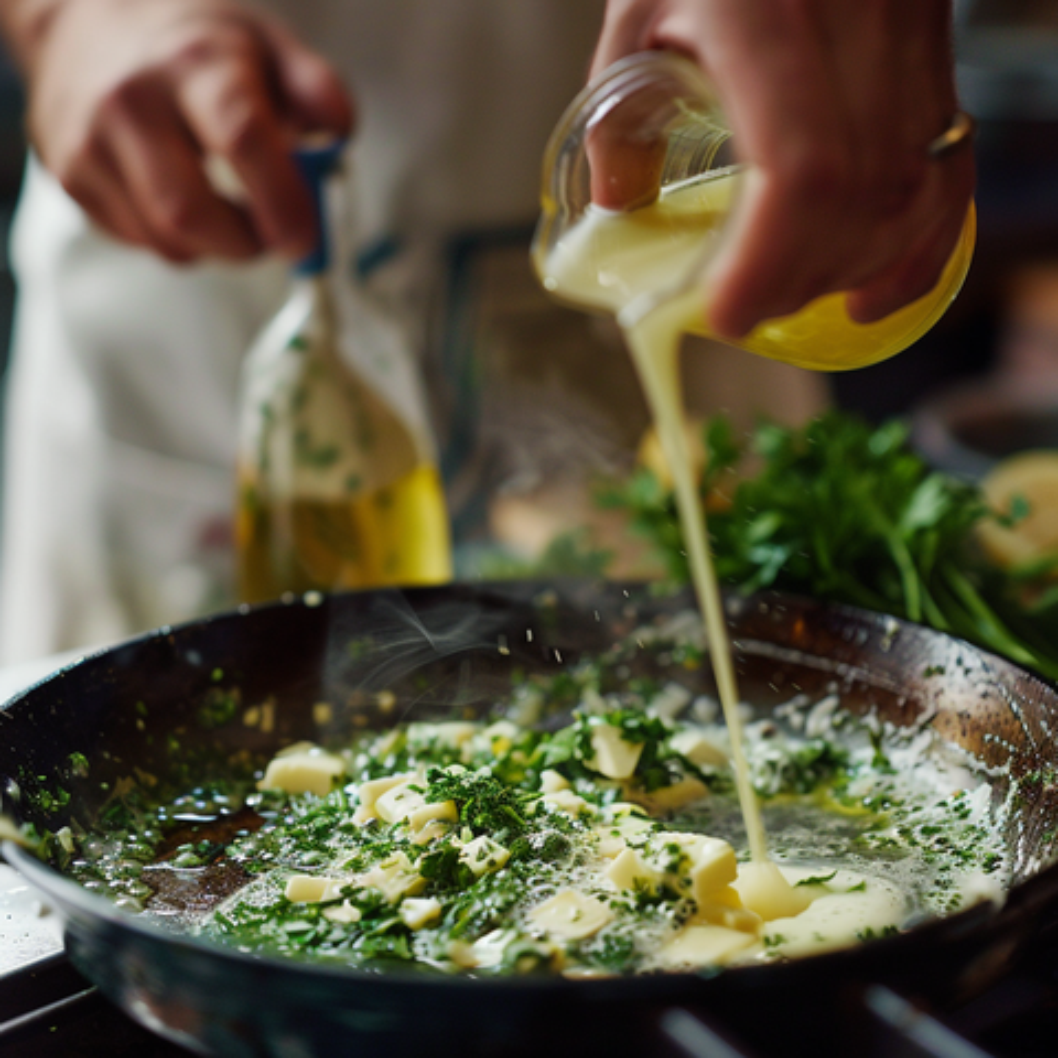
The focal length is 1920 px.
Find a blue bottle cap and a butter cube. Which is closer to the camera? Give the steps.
Blue bottle cap: at (316, 181), depth ≈ 72.5 cm
Butter cube: at (571, 915), depth ≈ 48.5 cm
Comparison: 48.5 < 72.5
Closer to the camera: butter cube
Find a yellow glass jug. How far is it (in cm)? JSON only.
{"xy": [677, 214], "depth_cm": 52.1}
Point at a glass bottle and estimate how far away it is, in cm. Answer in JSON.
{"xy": [333, 444], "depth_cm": 74.2}
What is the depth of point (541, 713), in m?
0.633
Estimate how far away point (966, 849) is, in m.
0.531
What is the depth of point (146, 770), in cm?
57.2
